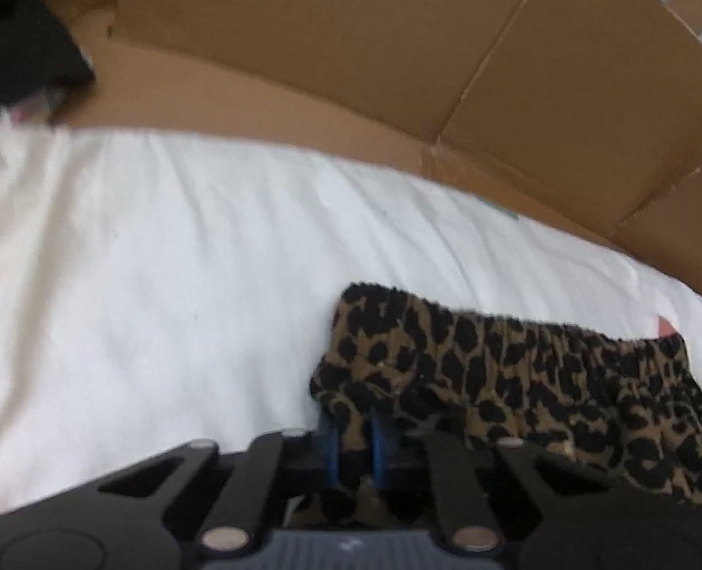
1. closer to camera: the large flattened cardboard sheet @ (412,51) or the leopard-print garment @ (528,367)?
leopard-print garment
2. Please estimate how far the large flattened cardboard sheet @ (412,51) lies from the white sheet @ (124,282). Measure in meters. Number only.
0.261
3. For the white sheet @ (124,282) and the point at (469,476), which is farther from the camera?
white sheet @ (124,282)
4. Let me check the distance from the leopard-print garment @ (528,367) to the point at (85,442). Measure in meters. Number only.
0.201
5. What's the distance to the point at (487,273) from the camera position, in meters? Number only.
0.252
